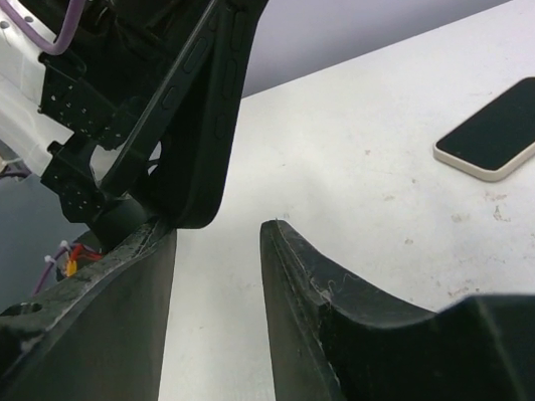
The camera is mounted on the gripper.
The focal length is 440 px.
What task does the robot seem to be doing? Possibly reaching for a phone
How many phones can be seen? Just one
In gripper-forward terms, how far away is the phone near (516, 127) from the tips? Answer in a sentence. The fingertips would draw even with the phone near (516, 127) after a forward move of 221 mm.
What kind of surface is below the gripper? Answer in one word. Table
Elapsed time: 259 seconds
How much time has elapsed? The elapsed time is 259 seconds.
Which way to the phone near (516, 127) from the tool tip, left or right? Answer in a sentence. The phone near (516, 127) is positioned to the gripper's right.
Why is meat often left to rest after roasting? Resting helps the meat keep its juices when it is cut.
